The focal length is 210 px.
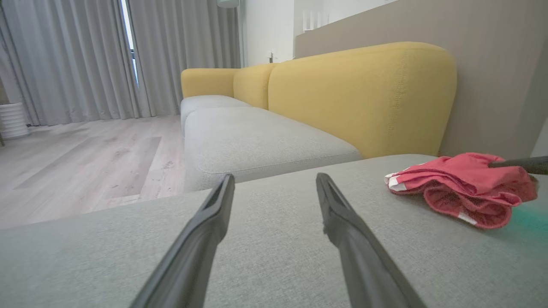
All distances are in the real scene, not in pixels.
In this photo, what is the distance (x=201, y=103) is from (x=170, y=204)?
5.229 ft

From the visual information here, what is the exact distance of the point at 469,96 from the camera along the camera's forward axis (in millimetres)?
689

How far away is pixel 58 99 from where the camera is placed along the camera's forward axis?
2.64 metres

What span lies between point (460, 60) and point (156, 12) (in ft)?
11.44

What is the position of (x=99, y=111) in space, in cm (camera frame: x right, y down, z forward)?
(-245.2, -72.9, 286.4)

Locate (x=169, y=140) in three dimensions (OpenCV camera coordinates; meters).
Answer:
(-0.979, -0.211, 1.945)

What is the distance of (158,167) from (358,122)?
4.088 ft

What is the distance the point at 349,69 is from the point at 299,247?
76.1 cm

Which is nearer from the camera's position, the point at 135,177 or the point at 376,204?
the point at 376,204

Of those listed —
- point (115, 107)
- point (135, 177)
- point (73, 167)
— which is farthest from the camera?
point (115, 107)

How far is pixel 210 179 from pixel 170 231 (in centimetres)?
27.9

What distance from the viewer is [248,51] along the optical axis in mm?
2877

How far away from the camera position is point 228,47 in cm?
324.6

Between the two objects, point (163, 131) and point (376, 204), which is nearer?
point (376, 204)

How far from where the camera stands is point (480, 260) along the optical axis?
0.687 feet

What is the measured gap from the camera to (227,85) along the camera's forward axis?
256.1 centimetres

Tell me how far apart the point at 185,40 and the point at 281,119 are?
2819 mm

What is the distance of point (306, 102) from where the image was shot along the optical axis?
3.547 ft

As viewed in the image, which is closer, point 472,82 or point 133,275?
point 133,275

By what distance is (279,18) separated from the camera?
188.2 centimetres

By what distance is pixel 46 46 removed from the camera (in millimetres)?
2425

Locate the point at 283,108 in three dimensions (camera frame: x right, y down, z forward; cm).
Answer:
(6.1, -35.8, 135.9)

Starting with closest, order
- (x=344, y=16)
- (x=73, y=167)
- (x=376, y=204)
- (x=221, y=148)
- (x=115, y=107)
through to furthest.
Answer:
(x=376, y=204) < (x=221, y=148) < (x=73, y=167) < (x=344, y=16) < (x=115, y=107)
